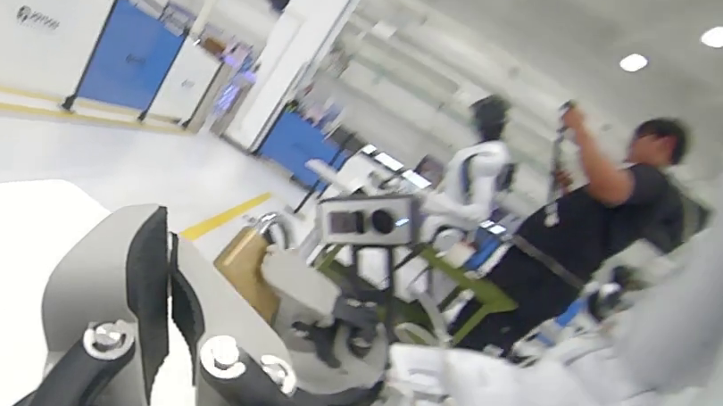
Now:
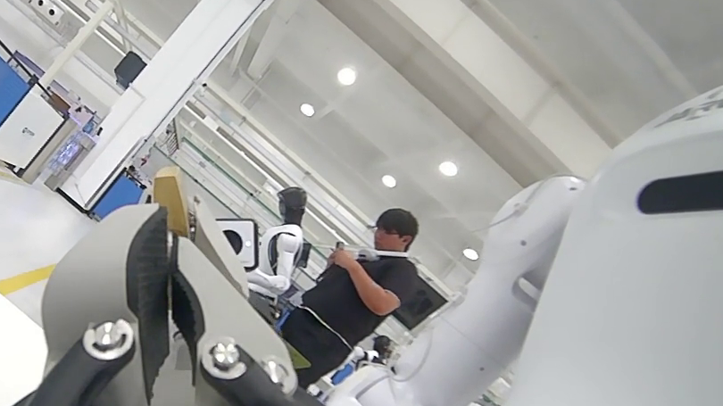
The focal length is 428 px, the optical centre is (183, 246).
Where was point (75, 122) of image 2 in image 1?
[231, 64]
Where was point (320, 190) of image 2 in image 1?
[534, 89]
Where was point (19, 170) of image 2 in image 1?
[184, 123]
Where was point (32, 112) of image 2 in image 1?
[189, 63]
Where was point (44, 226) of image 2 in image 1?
[211, 175]
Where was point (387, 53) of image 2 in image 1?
out of view
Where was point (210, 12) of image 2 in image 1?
out of view
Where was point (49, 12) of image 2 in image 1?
out of view
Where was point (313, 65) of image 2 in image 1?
out of view
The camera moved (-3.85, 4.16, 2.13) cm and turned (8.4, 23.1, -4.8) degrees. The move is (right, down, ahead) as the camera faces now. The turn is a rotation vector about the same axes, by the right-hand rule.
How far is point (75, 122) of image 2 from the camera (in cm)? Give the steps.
In image 1: (231, 64)
Lens distortion: small
Corrected for the turn = (231, 64) rotated by (-8.4, -23.1, 4.8) degrees = (69, 128)
Shift in x = 69 − 75 = -6 px, too small to triangulate
Estimated depth ≈ 577.8 cm
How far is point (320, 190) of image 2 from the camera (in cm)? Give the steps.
In image 1: (534, 89)
Lens distortion: too large to triangulate
Estimated depth ≈ 664.4 cm
